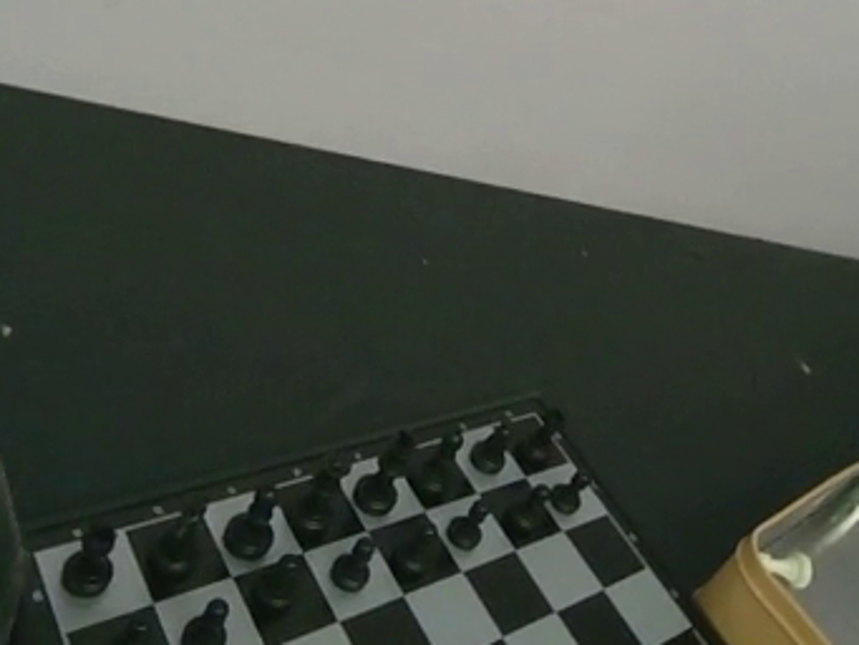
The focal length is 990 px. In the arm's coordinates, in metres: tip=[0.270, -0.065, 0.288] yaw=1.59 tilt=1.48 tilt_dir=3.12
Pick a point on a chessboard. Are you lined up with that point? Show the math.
Chessboard: at (432, 600)
Going straight down, the gripper lands: below the image
Gap right in the image ≈ 0.093 m
Gap up in the image ≈ 0.189 m
Image right, in the arm's axes = (cos(yaw), sin(yaw)) = (cos(1.59), sin(1.59)) = (-0.019, 1.000)
Image up, in the arm's axes = (-sin(yaw), cos(yaw)) = (-1.000, -0.019)
Move = gap right * image right + gap up * image up = 0.093 * (-0.019, 1.000) + 0.189 * (-1.000, -0.019) = (-0.191, 0.089) m
Target = tip + move = (0.270, -0.065) + (-0.191, 0.089) = (0.079, 0.024) m
Distance to move = sqrt((-0.191)^2 + 0.089^2) = 0.211 m
Lined up (within 0.02 m)? 0.211 >= 0.02, so no
